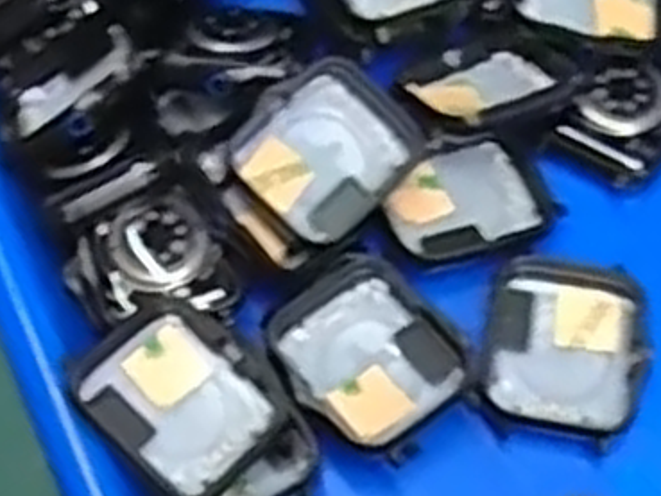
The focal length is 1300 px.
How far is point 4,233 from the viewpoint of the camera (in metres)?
0.318

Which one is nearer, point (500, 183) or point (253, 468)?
point (253, 468)

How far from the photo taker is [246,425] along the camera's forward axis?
0.972 feet

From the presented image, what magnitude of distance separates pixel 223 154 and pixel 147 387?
0.062 m

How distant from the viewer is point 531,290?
0.328m

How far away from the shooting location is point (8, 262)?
31.6 cm

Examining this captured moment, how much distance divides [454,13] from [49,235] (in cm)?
12.2

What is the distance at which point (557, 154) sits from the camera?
34.4 cm

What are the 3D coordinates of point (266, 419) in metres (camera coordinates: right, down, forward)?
(-0.015, 0.039, 0.297)

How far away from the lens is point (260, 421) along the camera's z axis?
297 millimetres

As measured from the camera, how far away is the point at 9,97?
34.5 cm

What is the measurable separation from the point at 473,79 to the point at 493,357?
82 millimetres

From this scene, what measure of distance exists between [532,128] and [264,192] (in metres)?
0.072

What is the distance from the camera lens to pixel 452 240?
33.0 centimetres

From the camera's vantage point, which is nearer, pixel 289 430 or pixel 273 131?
pixel 289 430

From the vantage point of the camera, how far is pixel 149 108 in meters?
0.330

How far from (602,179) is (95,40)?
13.7 centimetres

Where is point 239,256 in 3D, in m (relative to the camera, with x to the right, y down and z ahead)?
(-0.022, 0.002, 0.318)

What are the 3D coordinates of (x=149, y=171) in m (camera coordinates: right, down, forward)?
(-0.044, -0.019, 0.317)

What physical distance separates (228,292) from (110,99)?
56mm
